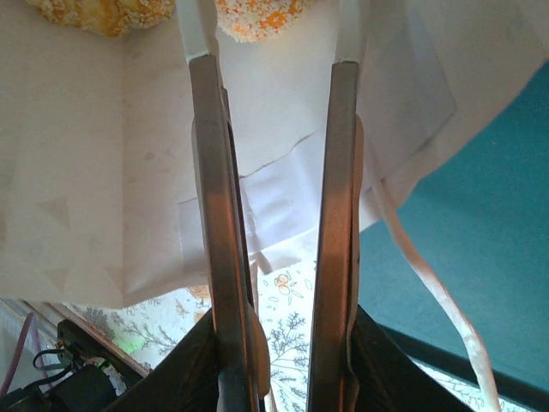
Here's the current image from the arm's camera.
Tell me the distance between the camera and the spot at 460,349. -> 21.1 cm
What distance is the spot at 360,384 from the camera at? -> 7.0 cm
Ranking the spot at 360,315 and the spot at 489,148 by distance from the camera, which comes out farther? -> The spot at 489,148
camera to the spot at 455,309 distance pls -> 20.2 cm
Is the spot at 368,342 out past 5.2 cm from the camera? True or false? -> True
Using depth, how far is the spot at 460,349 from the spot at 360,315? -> 17.3 cm
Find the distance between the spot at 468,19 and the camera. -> 15.5 cm
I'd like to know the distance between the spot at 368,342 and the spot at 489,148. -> 15.8 cm
